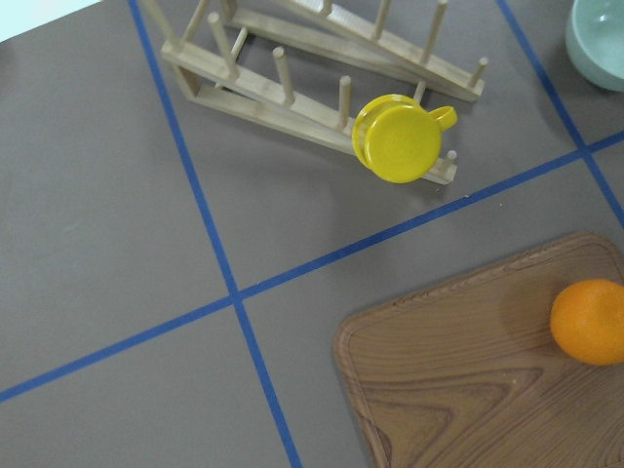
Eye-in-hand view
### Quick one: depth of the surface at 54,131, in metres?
Its depth is about 0.515 metres.

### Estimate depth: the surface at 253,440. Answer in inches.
Its depth is about 17.5 inches.

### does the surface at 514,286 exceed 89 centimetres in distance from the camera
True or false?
False

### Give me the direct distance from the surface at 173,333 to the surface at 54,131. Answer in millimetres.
approx 271 millimetres

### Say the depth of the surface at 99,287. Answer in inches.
It's 18.9 inches away.

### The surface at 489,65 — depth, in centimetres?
Estimated at 50.0 centimetres.

